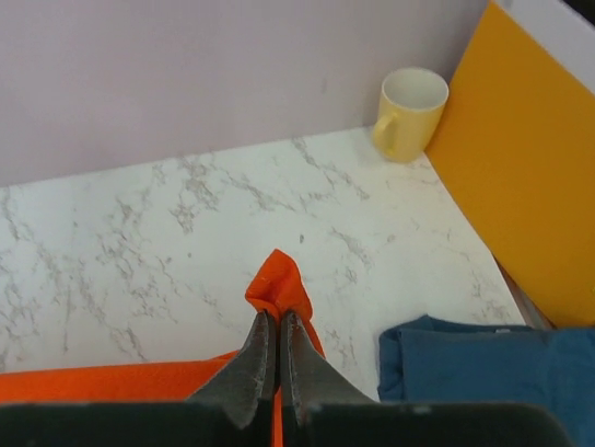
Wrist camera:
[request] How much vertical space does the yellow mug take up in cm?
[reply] 10.4 centimetres
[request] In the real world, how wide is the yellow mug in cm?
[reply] 7.7 centimetres
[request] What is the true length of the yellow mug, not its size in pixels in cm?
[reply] 11.8 centimetres
